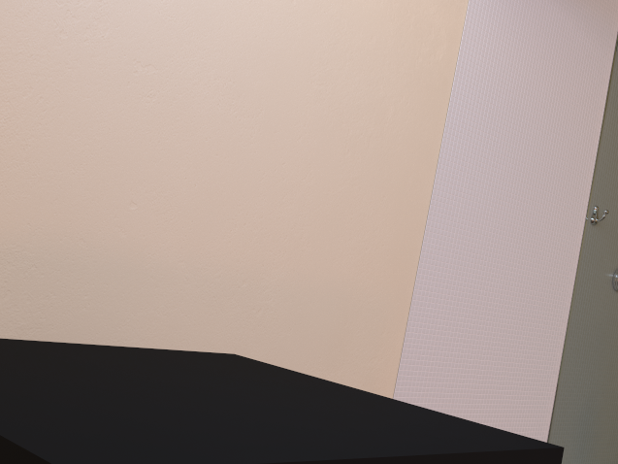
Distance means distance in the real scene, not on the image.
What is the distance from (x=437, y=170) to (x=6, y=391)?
2.04m

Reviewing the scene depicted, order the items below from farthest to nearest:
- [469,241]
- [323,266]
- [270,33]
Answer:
[469,241] > [323,266] > [270,33]

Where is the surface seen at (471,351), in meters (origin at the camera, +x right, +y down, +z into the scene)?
(0.59, 0.43, 3.13)

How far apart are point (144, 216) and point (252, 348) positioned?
53 cm

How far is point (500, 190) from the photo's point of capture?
3.16 metres

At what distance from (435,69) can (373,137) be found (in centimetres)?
38

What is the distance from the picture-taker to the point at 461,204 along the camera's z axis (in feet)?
9.83

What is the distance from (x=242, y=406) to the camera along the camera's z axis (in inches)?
48.6

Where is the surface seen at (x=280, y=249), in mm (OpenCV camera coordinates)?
(-79, 50, 2414)

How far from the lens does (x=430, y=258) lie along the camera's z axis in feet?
9.51

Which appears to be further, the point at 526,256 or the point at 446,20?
the point at 526,256

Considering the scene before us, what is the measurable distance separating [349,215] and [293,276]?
28 cm

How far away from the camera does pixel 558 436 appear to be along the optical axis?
356 cm

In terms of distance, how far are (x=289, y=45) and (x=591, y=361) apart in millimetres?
1956

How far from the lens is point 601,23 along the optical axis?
359cm

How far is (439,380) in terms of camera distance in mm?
3009

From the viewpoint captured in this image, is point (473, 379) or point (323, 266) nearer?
point (323, 266)

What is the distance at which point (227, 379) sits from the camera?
1493 mm

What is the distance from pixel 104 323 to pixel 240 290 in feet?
1.37

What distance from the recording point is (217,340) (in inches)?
90.1

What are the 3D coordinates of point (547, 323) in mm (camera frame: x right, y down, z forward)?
(967, 371, 3495)

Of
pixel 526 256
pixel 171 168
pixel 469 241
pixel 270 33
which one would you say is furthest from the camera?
pixel 526 256

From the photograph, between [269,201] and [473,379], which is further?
[473,379]
